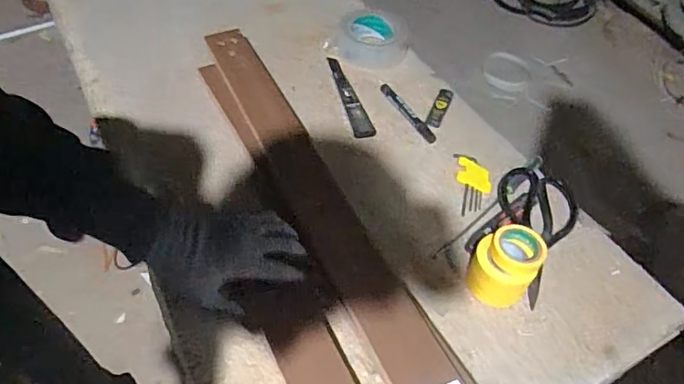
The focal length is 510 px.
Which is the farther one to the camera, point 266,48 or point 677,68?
point 677,68

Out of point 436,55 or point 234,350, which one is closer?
point 234,350

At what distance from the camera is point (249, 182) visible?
0.64m

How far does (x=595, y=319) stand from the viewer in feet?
1.85

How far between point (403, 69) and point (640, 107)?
5.901ft

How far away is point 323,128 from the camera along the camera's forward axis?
74.0cm

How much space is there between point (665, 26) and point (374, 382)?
2.42m

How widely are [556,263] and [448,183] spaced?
0.540 feet

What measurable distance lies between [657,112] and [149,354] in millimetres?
2156

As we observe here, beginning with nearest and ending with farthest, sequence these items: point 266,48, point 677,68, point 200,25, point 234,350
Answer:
point 234,350 < point 266,48 < point 200,25 < point 677,68

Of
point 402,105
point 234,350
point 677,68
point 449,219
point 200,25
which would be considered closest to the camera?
point 234,350

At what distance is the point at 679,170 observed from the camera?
2.01 meters

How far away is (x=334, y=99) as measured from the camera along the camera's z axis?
0.77m

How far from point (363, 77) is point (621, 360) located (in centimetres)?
52.9

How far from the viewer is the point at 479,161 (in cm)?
70.7

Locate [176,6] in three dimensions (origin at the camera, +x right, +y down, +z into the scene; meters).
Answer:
(-0.327, -0.367, 1.015)

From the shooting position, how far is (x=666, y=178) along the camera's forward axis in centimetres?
202.6

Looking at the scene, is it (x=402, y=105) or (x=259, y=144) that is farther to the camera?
(x=402, y=105)

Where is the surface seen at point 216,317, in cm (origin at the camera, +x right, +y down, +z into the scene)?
(-13.2, 13.2, 53.7)

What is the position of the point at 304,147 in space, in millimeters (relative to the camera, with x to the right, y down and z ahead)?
(-47, -55, 633)

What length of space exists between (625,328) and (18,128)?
62.7 cm

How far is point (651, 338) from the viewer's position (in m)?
0.55

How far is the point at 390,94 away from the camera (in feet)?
2.58
